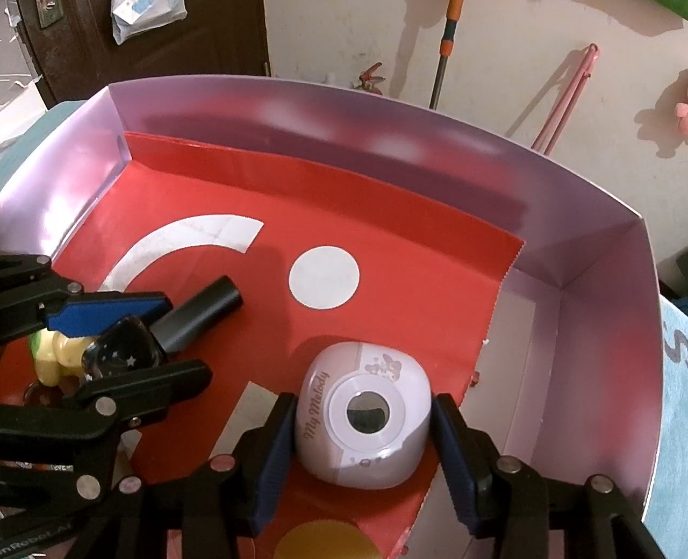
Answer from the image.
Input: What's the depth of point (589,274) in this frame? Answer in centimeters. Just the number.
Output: 12
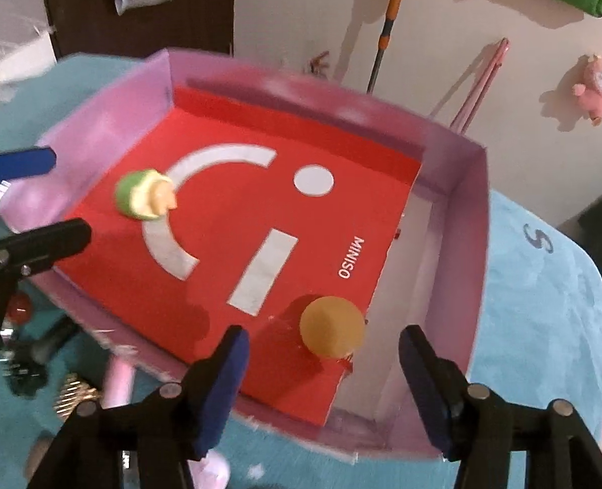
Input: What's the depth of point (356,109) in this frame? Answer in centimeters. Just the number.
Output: 23
